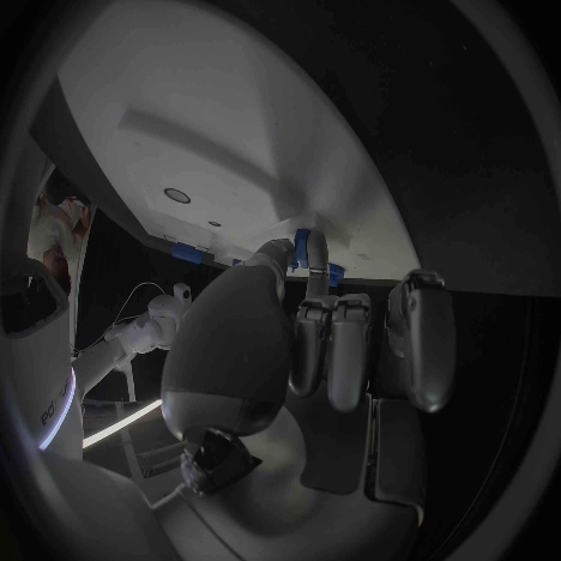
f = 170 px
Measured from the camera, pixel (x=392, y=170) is 6.5 cm away.
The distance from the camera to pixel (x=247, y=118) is 5.4 cm.
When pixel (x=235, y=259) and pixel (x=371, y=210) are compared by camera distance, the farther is pixel (x=235, y=259).
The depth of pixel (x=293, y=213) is 10.7 cm.
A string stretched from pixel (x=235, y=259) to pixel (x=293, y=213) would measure 20.0 cm.
